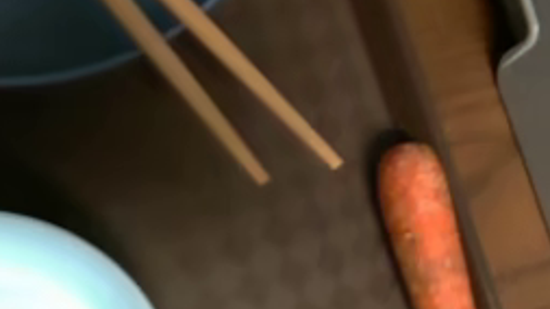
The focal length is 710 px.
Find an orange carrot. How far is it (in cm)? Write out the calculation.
Pixel: (414, 196)
Endpoints: (415, 308), (469, 294)
Size in pixels = √((469 - 415)² + (308 - 294)²) = 56 px
Real size ≈ 2.2 cm
Depth = focal length × real size / size in pixels = 710 × 2.2 / 56 = 27.9 cm
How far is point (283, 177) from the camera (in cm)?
28.6
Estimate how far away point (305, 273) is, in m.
0.28
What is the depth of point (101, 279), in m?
0.22
